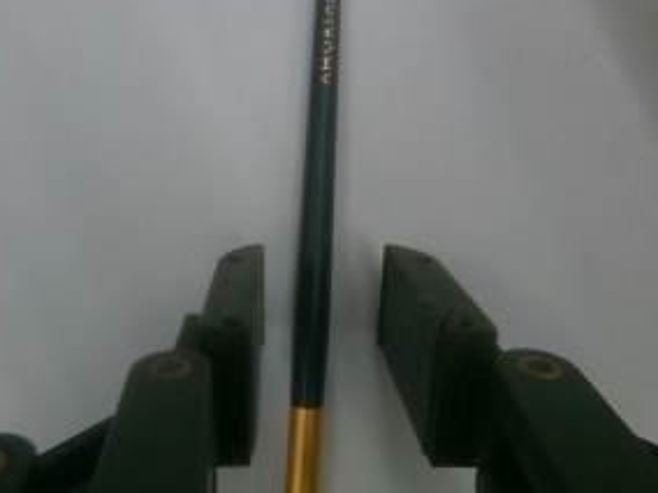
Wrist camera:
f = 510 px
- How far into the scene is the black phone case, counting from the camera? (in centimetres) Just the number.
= Not in view.
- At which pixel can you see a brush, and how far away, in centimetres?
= (316, 262), 11.3 centimeters
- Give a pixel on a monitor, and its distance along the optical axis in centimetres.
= No monitor in view.
